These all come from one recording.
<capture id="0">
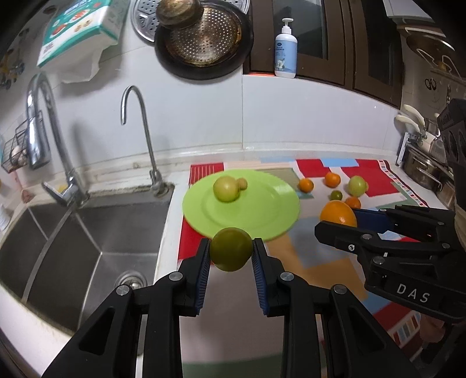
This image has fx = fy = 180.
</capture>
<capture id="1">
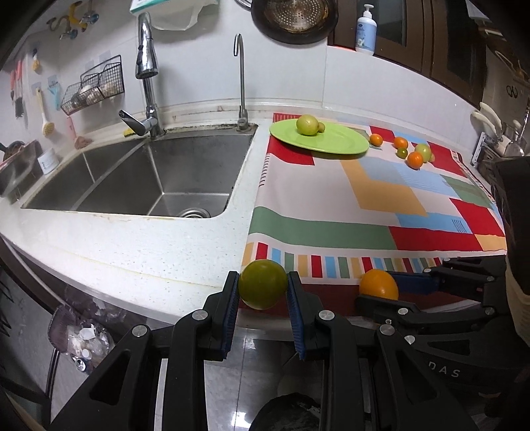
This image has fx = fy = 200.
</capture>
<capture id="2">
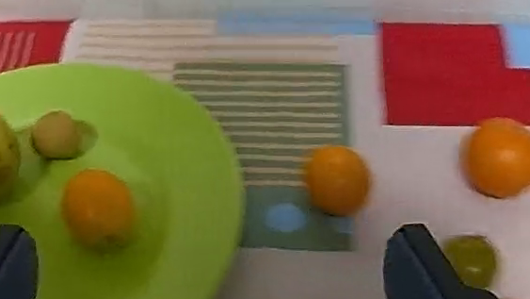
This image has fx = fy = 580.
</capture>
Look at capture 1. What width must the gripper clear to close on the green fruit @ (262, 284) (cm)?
About 2.7 cm, judging by the image.
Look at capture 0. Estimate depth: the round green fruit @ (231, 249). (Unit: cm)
The round green fruit @ (231, 249) sits about 10.5 cm away.
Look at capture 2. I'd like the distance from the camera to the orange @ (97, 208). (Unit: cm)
24.4 cm from the camera.
